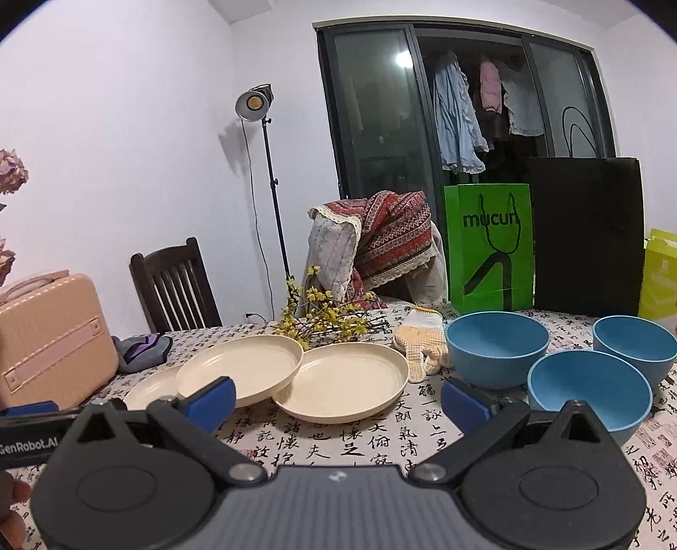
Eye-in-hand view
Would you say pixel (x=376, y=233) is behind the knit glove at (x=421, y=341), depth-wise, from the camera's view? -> Yes.
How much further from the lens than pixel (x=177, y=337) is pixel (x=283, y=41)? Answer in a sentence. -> The depth of pixel (x=283, y=41) exceeds that of pixel (x=177, y=337) by 839 mm.
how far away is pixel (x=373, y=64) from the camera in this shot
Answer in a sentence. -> From the look of it, pixel (x=373, y=64) is 1752 mm from the camera.
